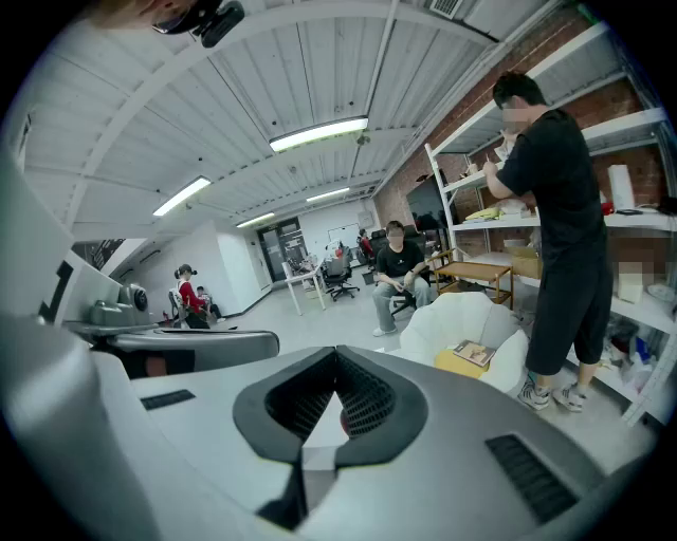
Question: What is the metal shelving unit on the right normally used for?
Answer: It is normally used for storing and organizing items.

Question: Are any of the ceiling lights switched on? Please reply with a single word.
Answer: Yes

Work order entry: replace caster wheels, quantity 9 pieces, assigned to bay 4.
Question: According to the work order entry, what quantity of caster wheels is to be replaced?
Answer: The quantity to be replaced is 9 pieces.

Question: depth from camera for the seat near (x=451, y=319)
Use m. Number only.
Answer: 1.00

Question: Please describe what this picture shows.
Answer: The picture shows a wide-angle view, past a gripper in the foreground, of an indoor workspace with several people, chairs, a white table, and shelves along a brick wall.

